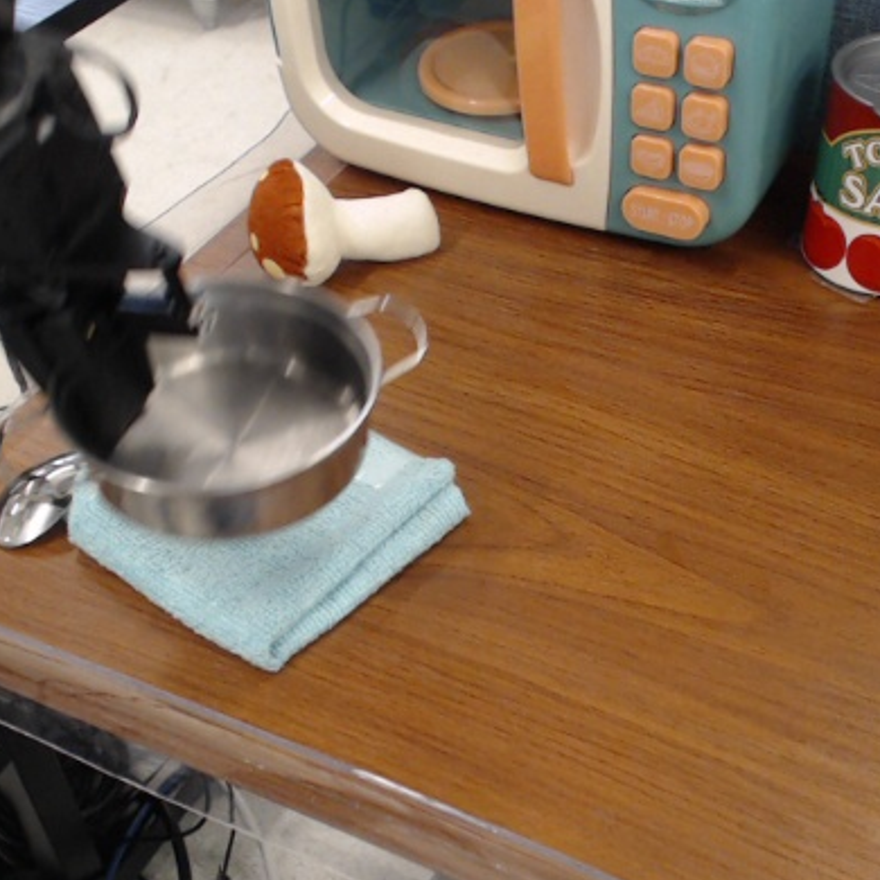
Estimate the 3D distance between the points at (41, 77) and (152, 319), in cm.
7.2
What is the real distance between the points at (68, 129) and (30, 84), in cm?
1.8
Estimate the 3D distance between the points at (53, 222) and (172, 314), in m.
0.04
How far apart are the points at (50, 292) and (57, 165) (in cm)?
4.2
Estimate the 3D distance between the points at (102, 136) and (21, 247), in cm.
4.4
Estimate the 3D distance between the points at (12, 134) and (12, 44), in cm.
2.3
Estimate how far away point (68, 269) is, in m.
0.39
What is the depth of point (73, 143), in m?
0.40
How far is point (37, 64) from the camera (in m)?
0.38
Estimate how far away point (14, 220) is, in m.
0.38
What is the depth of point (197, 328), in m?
0.40
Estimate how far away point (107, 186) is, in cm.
41.2
